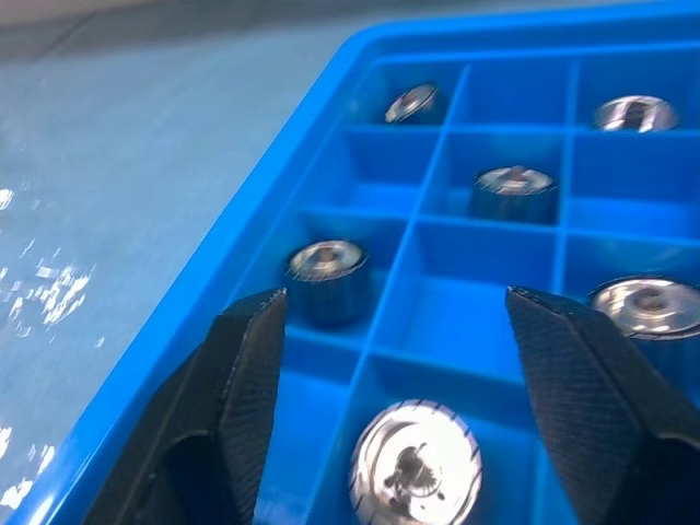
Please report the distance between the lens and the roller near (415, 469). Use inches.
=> That's 4.8 inches.
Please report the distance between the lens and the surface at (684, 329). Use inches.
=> That's 5.1 inches.
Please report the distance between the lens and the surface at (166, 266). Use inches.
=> That's 9.6 inches.
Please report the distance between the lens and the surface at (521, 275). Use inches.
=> That's 6.7 inches.
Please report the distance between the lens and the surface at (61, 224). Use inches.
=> That's 11.8 inches.
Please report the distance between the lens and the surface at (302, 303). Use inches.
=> That's 7.0 inches.
